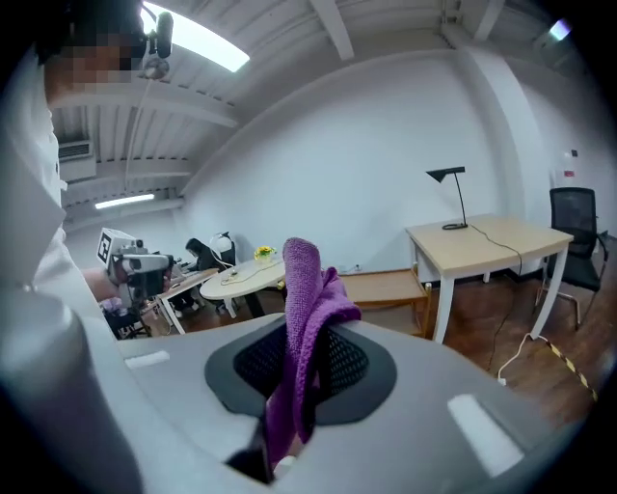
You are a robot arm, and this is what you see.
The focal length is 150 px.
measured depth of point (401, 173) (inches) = 45
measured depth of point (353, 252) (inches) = 62
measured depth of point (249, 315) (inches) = 69
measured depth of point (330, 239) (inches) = 65
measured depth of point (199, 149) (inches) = 82
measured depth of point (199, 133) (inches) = 68
